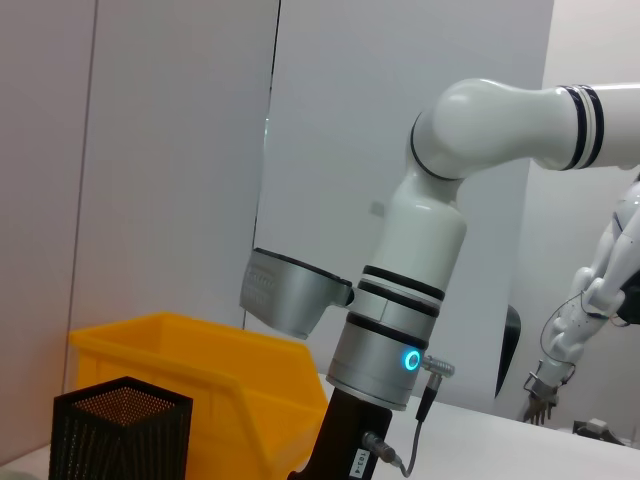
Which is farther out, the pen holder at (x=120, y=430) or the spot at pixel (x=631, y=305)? spot at pixel (x=631, y=305)
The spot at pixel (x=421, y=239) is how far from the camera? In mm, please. 396
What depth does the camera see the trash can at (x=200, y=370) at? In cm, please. 51.1
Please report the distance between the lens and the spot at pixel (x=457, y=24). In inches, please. 34.3
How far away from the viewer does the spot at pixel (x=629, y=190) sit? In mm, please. 1957
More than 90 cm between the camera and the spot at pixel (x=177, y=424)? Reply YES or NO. NO
